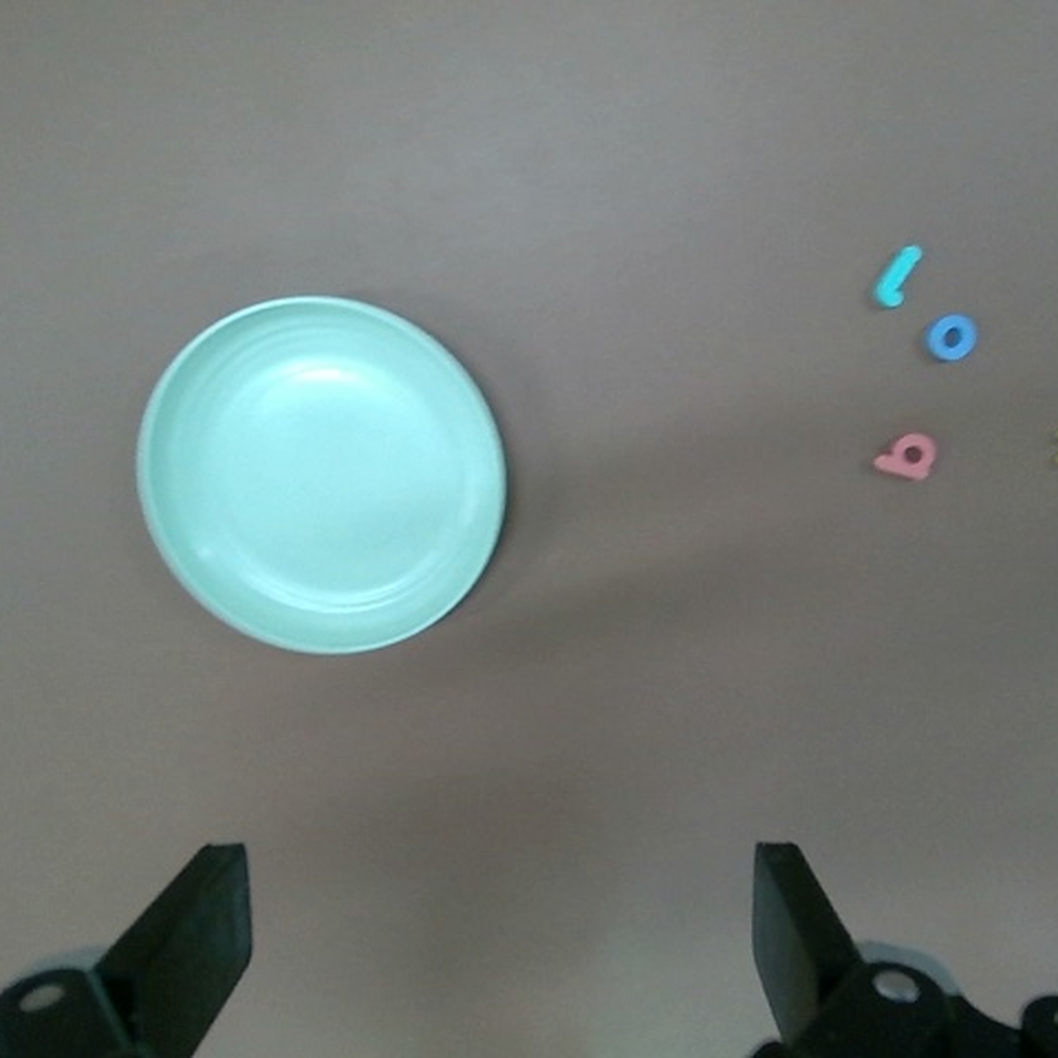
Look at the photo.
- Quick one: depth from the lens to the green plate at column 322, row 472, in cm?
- 48.7 centimeters
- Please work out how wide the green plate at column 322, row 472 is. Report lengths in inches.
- 7.9 inches
